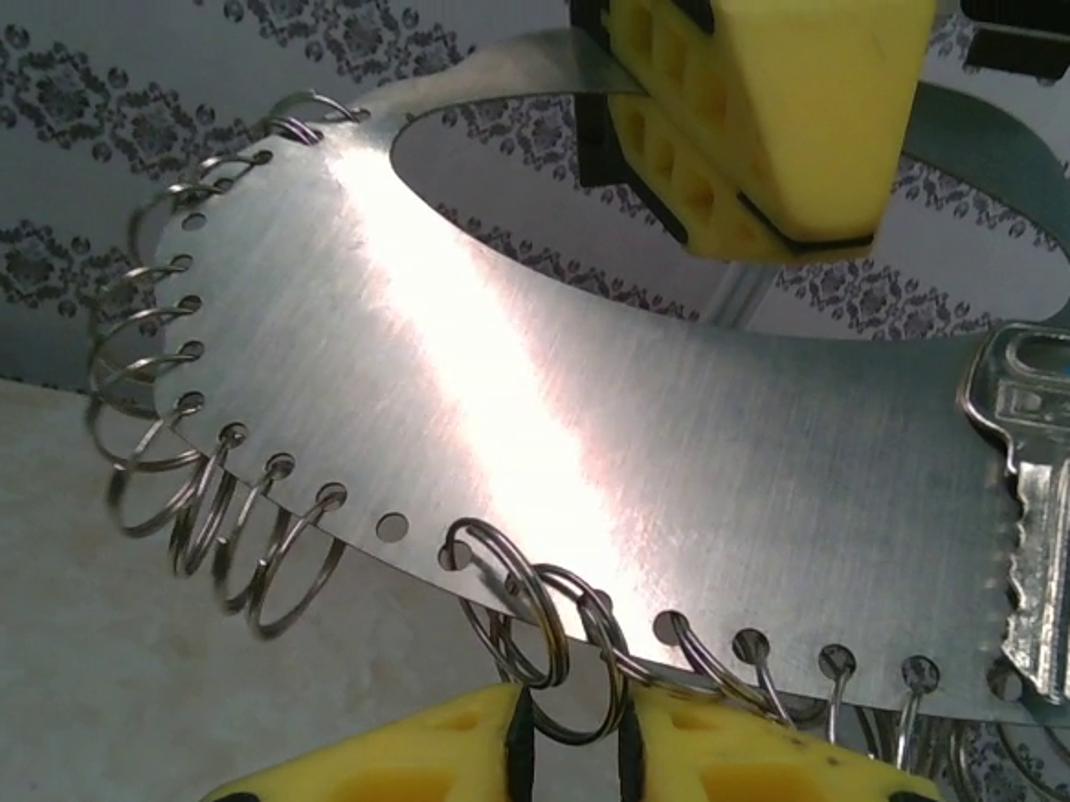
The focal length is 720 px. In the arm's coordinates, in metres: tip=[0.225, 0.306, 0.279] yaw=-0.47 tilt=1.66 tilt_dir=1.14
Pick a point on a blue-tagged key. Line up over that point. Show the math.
Blue-tagged key: at (1061, 522)
Spot straight below the gripper: (579, 720)
Error right in the picture ≈ 0.040 m
Error up in the picture ≈ 0.002 m
Picture right, in the arm's axes = (cos(yaw), sin(yaw)) = (cos(-0.47), sin(-0.47)) = (0.892, -0.453)
Picture up, in the arm's axes = (-sin(yaw), cos(yaw)) = (0.453, 0.892)
Move = error right * picture right + error up * picture up = 0.040 * (0.892, -0.453) + 0.002 * (0.453, 0.892) = (0.037, -0.016) m
New position = tip + move = (0.225, 0.306) + (0.037, -0.016) = (0.262, 0.290) m
Distance to move = sqrt(0.037^2 + (-0.016)^2) = 0.040 m
Already lined up (within 0.02 m)? 0.040 >= 0.02, so no
